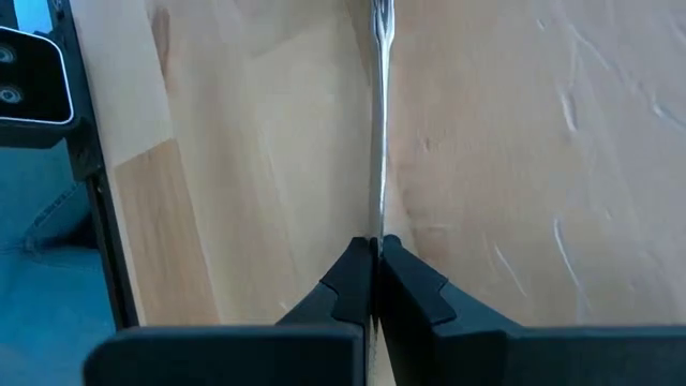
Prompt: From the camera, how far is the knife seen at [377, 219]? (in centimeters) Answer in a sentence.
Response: I'd say 11.7 cm.

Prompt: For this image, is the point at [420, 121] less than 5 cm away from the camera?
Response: No.

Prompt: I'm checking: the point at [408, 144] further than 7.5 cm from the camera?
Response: Yes.

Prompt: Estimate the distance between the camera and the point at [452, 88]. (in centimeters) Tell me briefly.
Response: About 10.5 cm from the camera.

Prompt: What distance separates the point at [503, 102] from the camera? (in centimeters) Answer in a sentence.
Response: It's about 10.0 cm away.

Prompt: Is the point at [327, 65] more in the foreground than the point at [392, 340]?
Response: No.

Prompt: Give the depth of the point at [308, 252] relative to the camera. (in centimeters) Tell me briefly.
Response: Somewhere near 12.6 cm.

